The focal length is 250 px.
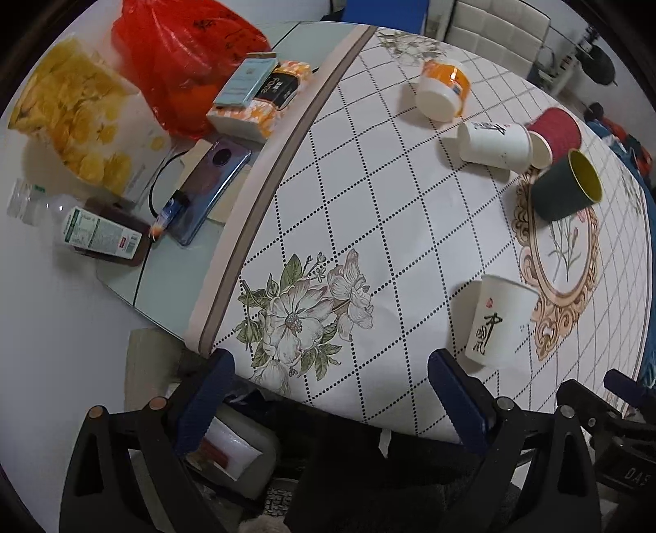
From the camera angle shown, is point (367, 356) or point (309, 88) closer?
point (367, 356)

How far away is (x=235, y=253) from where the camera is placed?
291 mm

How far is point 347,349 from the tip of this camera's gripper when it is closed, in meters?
0.14

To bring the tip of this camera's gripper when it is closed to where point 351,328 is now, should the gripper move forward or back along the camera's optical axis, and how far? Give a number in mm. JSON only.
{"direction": "forward", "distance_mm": 139}

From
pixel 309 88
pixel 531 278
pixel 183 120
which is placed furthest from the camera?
pixel 309 88

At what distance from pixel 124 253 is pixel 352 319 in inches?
12.60

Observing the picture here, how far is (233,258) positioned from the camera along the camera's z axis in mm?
291

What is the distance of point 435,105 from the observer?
0.25 metres

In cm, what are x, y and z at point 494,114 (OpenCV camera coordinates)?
(27.0, -26.8, 28.1)

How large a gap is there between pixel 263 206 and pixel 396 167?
0.565 ft

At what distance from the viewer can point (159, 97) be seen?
0.24 meters

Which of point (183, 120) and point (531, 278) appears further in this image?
point (183, 120)

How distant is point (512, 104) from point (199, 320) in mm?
618

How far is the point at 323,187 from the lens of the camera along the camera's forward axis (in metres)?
0.29

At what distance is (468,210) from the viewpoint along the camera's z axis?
0.27 meters

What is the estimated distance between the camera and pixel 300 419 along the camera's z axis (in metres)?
0.78

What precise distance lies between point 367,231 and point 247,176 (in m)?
0.17

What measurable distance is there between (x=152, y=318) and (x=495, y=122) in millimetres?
606

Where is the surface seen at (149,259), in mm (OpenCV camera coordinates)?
(-272, -28, 308)

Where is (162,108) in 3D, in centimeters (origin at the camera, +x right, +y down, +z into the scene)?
(-25.9, -26.4, 25.9)

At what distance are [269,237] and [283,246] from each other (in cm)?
2.2

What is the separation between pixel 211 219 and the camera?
302 millimetres

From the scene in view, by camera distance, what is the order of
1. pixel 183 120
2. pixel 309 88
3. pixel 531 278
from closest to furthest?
pixel 531 278
pixel 183 120
pixel 309 88

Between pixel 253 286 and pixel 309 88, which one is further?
pixel 309 88

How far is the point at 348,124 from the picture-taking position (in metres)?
0.30

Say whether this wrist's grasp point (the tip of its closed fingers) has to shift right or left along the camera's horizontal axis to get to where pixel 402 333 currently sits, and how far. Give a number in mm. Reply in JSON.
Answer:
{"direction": "right", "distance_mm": 80}

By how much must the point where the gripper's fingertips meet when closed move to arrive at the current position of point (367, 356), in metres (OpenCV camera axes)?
(0.042, 0.051, 0.133)
